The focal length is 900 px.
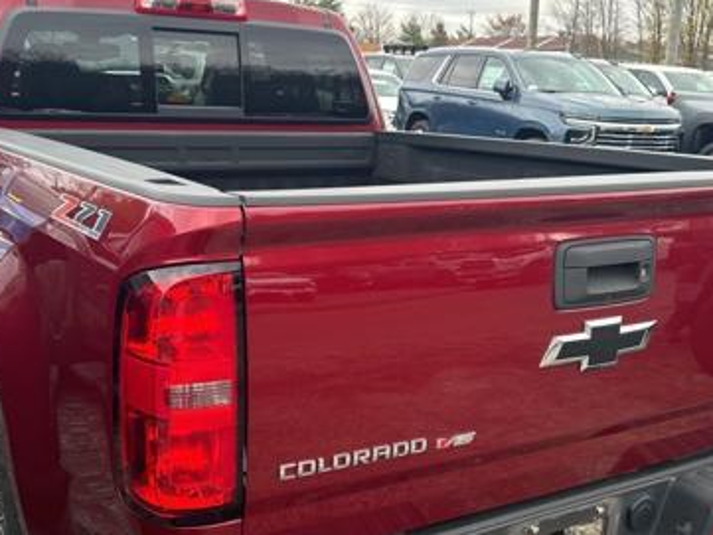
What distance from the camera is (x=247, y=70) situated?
376 cm

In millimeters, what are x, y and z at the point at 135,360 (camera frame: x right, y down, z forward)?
(-393, 166, 1602)

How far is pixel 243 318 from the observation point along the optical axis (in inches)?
62.0

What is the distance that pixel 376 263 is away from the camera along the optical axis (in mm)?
1669

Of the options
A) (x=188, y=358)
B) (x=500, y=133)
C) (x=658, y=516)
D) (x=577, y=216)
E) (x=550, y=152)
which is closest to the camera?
(x=188, y=358)

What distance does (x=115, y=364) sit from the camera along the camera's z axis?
164 cm

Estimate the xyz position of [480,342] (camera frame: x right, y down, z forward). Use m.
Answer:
(0.25, 0.15, 1.81)

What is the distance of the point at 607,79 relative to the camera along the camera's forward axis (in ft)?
39.5

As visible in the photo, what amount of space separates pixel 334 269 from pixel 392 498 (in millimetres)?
521

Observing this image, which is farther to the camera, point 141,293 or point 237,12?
point 237,12

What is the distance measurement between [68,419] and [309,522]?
54 centimetres

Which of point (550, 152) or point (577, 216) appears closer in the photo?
point (577, 216)

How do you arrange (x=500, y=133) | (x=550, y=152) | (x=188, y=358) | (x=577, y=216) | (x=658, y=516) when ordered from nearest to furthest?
(x=188, y=358) → (x=577, y=216) → (x=658, y=516) → (x=550, y=152) → (x=500, y=133)

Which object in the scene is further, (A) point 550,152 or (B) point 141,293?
(A) point 550,152

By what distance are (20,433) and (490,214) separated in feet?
3.80

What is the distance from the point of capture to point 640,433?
2.17 m

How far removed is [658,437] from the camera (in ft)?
7.29

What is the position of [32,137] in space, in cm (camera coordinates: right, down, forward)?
(-97, -39, 274)

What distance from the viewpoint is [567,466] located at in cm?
207

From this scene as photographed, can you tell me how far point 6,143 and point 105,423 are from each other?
3.80 ft

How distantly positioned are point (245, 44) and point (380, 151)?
765 mm

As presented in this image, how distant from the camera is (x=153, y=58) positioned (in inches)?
140

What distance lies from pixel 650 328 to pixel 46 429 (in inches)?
54.0
